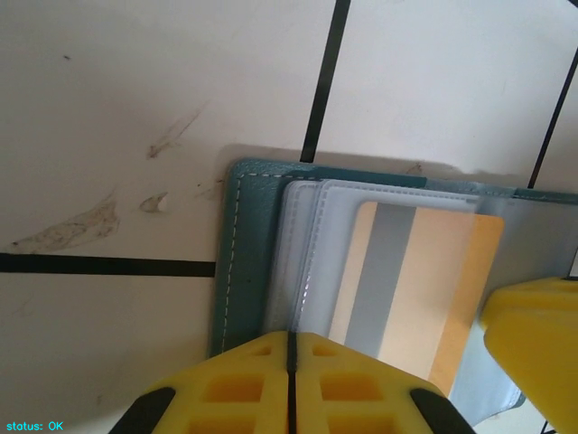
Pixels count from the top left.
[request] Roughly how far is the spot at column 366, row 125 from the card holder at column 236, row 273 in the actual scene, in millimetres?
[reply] Roughly 51mm.
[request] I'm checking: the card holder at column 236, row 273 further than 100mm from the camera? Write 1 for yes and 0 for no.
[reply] 0
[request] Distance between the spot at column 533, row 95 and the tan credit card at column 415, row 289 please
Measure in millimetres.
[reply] Roughly 79mm.
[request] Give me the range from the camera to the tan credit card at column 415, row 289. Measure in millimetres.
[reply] Roughly 108mm.
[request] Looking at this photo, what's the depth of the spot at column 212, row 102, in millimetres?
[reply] Roughly 75mm.
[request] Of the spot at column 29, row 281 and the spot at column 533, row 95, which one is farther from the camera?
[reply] The spot at column 533, row 95.
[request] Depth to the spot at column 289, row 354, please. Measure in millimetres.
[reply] Roughly 77mm.
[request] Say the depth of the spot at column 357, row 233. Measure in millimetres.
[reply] Roughly 94mm.
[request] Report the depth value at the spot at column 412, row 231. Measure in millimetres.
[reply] Roughly 101mm.
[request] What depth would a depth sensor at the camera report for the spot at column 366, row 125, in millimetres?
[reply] Roughly 94mm.
